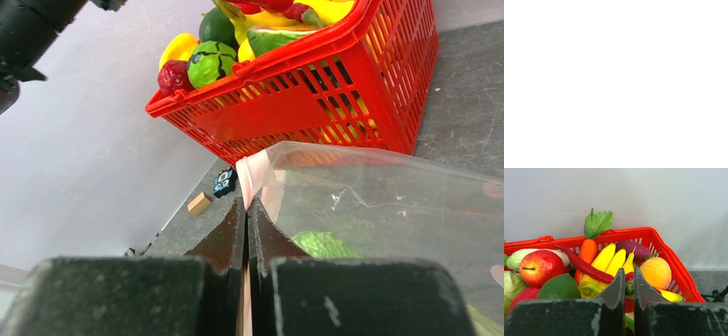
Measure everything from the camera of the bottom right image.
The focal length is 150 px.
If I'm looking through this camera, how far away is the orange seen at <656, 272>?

Close to 13.2 inches.

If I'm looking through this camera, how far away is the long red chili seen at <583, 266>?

Close to 13.3 inches.

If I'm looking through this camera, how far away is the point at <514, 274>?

Close to 12.9 inches.

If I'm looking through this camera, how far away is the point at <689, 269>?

Close to 25.7 inches.

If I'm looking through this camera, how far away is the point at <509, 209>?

Close to 19.4 inches.

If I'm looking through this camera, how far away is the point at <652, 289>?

Close to 3.6 inches.

